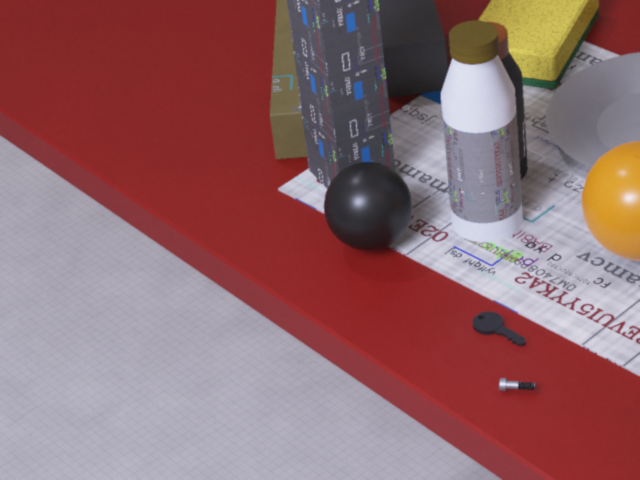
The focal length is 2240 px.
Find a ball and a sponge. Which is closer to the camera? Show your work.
Ball: at (368, 206), depth ≈ 140.1 cm
Sponge: at (543, 34), depth ≈ 157.0 cm
Depths: 140.1 < 157.0
Answer: ball
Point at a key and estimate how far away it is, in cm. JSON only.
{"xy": [495, 326], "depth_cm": 136.2}
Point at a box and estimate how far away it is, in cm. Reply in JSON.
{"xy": [412, 47], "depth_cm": 155.5}
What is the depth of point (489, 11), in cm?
160.2
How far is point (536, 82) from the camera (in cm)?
156.7
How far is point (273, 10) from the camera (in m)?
1.693
